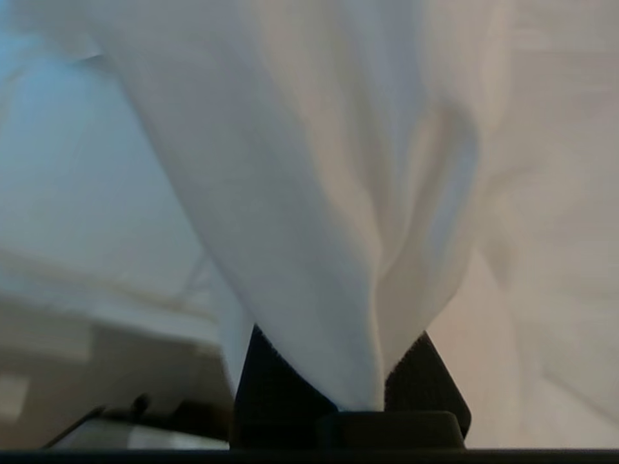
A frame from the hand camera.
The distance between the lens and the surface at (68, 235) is 35.0 centimetres.
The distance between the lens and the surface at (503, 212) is 28.6 centimetres.
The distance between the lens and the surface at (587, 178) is 29.0 centimetres.
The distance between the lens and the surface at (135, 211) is 34.0 centimetres.
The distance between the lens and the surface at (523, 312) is 27.9 centimetres.
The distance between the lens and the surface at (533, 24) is 32.9 centimetres.
